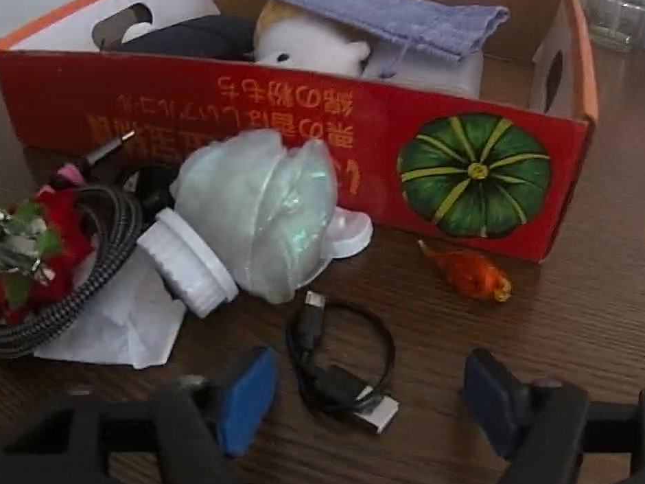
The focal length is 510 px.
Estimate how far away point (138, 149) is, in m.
0.24
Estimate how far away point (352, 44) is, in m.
0.27
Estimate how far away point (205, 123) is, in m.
0.21
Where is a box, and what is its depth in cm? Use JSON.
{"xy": [301, 126], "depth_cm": 20.0}
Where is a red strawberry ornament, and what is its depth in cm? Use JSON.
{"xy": [20, 257], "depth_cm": 15.6}
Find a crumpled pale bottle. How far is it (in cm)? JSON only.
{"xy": [253, 215], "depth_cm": 16.2}
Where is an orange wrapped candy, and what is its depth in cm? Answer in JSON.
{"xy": [473, 274], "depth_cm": 19.3}
